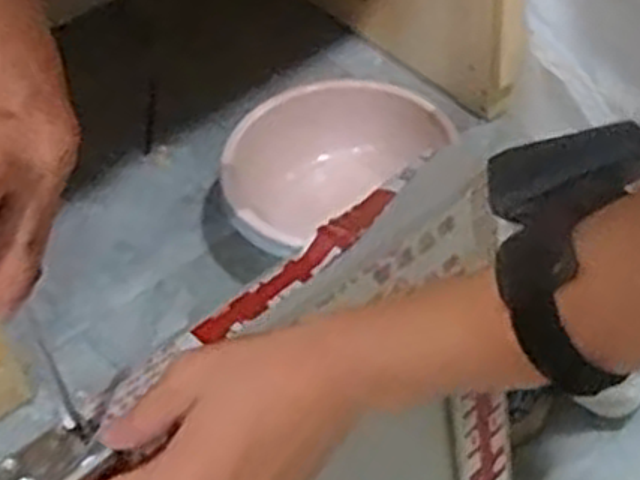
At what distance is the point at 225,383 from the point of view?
1.489 ft

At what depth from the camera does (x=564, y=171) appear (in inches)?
16.01

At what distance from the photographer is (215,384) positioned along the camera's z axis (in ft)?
1.497

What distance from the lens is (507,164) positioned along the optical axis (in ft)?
1.385

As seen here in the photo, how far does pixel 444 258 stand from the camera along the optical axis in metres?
0.620

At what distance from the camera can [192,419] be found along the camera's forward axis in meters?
0.459

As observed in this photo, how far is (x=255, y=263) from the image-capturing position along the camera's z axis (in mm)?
1440

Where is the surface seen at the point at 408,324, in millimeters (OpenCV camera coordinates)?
(37, 34, 418)

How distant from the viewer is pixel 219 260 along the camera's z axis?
4.694 feet

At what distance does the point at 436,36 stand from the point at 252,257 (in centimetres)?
45.0

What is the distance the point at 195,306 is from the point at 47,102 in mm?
1042

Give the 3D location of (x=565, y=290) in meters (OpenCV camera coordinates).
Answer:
(0.089, 0.019, 0.367)

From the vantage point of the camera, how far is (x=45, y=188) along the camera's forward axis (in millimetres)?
378

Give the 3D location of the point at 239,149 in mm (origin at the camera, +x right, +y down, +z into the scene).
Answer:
(-103, -123, 1391)
